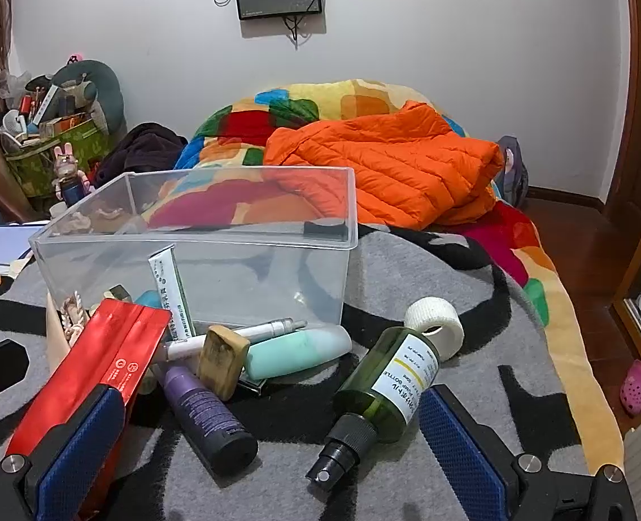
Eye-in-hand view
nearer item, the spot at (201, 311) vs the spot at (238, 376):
the spot at (238, 376)
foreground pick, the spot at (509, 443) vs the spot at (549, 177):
the spot at (509, 443)
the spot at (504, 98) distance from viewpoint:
1585 millimetres
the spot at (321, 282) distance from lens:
218 millimetres
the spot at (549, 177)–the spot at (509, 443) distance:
2232 millimetres
